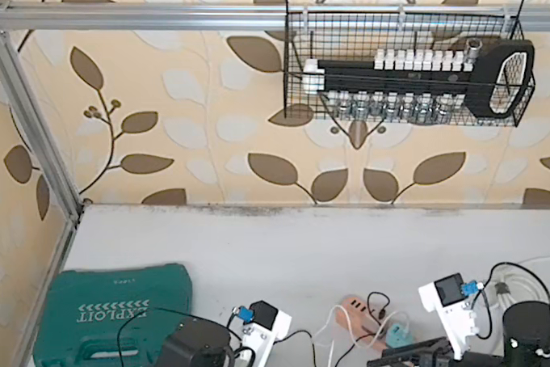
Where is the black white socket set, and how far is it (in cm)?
(489, 78), 83.9 cm
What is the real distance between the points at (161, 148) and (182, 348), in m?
0.68
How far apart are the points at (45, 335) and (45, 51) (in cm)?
47.7
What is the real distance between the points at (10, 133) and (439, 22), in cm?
77.2
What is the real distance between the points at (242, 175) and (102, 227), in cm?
31.2
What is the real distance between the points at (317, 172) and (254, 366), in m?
0.62
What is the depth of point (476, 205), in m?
1.25
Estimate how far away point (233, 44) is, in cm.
98.5
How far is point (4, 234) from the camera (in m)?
1.03
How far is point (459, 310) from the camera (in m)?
0.66
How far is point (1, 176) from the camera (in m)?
1.03
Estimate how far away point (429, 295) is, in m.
0.67
